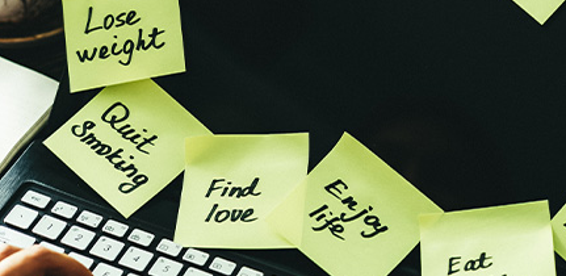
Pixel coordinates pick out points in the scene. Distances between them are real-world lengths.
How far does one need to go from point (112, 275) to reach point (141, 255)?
0.03 meters

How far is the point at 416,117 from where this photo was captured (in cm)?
61

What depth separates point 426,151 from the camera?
24.3 inches

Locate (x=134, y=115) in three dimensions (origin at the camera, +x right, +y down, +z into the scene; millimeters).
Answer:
(-121, -19, 699)

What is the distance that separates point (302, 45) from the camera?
637mm

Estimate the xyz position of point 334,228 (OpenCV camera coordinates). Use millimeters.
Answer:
(38, 66, 628)

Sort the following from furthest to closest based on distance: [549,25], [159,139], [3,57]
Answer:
[3,57]
[159,139]
[549,25]

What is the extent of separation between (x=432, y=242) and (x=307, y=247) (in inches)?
3.6

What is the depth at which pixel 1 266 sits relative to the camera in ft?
1.96

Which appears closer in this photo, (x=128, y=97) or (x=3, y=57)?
(x=128, y=97)

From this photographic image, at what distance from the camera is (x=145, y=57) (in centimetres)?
68

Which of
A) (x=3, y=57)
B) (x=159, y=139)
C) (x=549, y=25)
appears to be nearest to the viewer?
(x=549, y=25)

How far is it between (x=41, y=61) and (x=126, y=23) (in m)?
0.17

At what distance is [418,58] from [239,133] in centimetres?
16

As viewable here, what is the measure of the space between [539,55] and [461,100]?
0.06m

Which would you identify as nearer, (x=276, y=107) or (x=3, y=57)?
(x=276, y=107)

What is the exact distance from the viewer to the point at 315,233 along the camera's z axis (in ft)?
2.06

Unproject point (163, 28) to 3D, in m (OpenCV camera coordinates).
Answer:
(-0.09, -0.09, 0.68)

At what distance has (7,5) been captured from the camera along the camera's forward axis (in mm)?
796

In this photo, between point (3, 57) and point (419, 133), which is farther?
point (3, 57)

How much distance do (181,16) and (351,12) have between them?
14cm

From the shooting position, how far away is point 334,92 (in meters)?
0.63

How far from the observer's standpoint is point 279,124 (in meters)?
0.66
